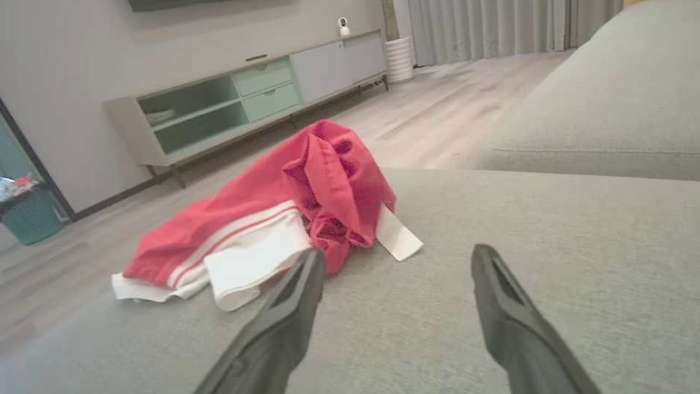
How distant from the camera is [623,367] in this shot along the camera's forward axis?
0.499ft

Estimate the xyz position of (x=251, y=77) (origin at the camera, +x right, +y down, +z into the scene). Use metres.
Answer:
(-0.579, -0.708, 2.318)

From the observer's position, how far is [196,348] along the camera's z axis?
27.7cm

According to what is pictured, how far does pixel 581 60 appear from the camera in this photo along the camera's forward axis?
89.6 cm

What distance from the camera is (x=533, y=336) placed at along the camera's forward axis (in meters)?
0.068

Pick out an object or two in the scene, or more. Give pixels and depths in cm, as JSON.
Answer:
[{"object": "garment", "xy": [268, 230], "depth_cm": 35.1}, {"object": "TV cabinet", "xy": [245, 104], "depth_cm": 230.4}]

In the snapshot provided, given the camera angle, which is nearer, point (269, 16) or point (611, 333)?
point (611, 333)

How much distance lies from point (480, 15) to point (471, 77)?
100.7cm

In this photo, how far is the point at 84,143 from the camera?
2.000 meters

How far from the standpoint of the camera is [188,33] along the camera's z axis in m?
2.329

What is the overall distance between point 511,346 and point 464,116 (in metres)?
2.070

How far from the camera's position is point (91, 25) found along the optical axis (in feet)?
6.497

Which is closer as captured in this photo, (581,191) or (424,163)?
(581,191)

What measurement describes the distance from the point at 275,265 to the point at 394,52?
11.140ft

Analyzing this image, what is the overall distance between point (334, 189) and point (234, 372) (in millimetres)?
237

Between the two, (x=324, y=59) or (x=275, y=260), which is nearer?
(x=275, y=260)

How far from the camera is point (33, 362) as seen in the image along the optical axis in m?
0.353

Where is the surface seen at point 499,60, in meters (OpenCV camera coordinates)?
(1.383, -1.259, 3.333)
